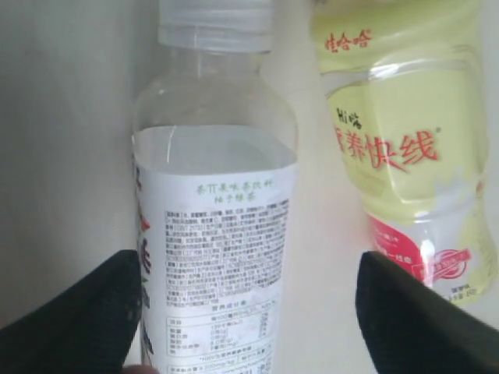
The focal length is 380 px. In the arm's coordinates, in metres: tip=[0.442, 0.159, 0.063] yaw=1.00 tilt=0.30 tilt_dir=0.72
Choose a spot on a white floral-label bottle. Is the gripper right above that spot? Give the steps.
White floral-label bottle: pixel (214, 234)
Where the gripper would land: (230, 238)
Error right in the picture ≈ -0.006 m
Error up in the picture ≈ 0.002 m
Picture right, in the arm's axes = (cos(yaw), sin(yaw)) = (cos(1.00), sin(1.00)) = (0.540, 0.841)
Picture up, in the arm's axes = (-sin(yaw), cos(yaw)) = (-0.841, 0.540)
Move = error right * picture right + error up * picture up = -0.006 * (0.540, 0.841) + 0.002 * (-0.841, 0.540) = (-0.005, -0.004) m
Goal = tip + move = (0.442, 0.159) + (-0.005, -0.004) = (0.437, 0.155) m
Distance to move = sqrt((-0.005)^2 + (-0.004)^2) = 0.006 m
Lined up (within 0.02 m)? 0.006 < 0.02, so yes
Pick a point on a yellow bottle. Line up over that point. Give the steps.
Yellow bottle: pixel (405, 156)
Where the gripper would land: (230, 238)
Error right in the picture ≈ 0.076 m
Error up in the picture ≈ 0.020 m
Picture right, in the arm's axes = (cos(yaw), sin(yaw)) = (cos(1.00), sin(1.00)) = (0.540, 0.841)
Picture up, in the arm's axes = (-sin(yaw), cos(yaw)) = (-0.841, 0.540)
Move = error right * picture right + error up * picture up = 0.076 * (0.540, 0.841) + 0.020 * (-0.841, 0.540) = (0.024, 0.075) m
Goal = tip + move = (0.442, 0.159) + (0.024, 0.075) = (0.466, 0.234) m
Distance to move = sqrt(0.024^2 + 0.075^2) = 0.079 m
Lined up before moving (within 0.02 m)? 0.079 >= 0.02, so no
